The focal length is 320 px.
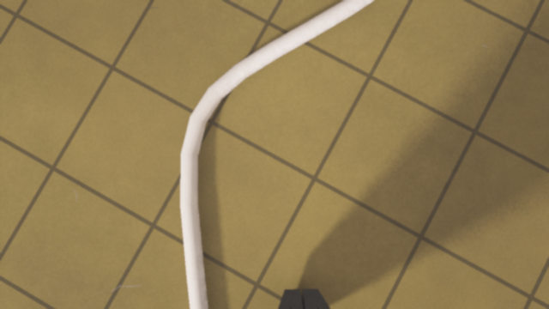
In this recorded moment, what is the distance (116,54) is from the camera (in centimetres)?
11.4

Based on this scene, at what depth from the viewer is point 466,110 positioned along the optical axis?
11.0 centimetres

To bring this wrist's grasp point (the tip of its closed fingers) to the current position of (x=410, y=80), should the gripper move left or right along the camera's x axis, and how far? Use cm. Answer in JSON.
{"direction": "right", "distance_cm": 3.9}

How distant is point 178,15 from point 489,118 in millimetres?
114

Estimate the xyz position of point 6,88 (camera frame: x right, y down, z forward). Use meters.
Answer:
(-0.095, -0.023, 0.114)

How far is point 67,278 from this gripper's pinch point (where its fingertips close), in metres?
0.08

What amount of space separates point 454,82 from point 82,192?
0.439 feet

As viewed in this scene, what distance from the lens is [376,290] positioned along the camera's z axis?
0.350ft

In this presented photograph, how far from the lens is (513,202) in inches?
4.26

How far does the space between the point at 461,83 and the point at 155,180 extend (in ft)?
0.36

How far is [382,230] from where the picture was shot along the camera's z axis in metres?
0.11

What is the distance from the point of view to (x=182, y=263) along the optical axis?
10.8 cm

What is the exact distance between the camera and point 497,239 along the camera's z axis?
107mm

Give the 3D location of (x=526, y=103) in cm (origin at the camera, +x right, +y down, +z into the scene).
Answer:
(8.7, -1.8, 11.0)

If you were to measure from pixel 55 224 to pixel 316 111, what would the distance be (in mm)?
98

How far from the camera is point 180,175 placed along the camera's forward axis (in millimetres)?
110

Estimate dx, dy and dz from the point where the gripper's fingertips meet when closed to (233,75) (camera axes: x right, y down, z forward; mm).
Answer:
(-22, -74, 4)

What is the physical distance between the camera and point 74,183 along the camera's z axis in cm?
11.1

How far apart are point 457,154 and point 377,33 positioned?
5.0cm

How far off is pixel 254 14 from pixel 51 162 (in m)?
0.09

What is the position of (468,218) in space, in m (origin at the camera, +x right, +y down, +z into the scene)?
(0.065, 0.021, 0.108)
